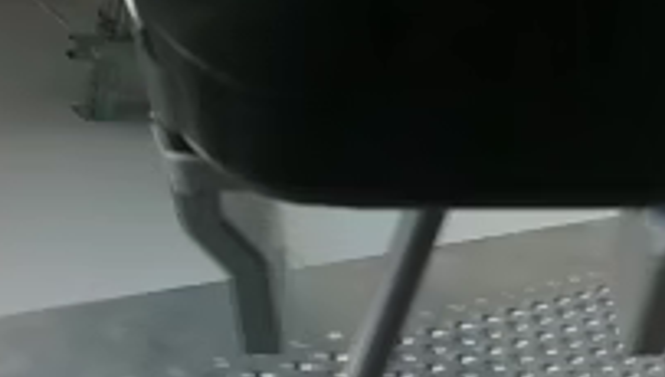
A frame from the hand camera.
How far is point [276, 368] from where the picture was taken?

About 15.4in.

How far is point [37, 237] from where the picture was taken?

About 66.0in.

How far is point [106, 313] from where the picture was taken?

About 15.4in.

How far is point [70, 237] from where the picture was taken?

About 67.0in.

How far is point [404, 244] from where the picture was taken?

About 10.6in.

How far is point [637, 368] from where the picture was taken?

About 18.6in.

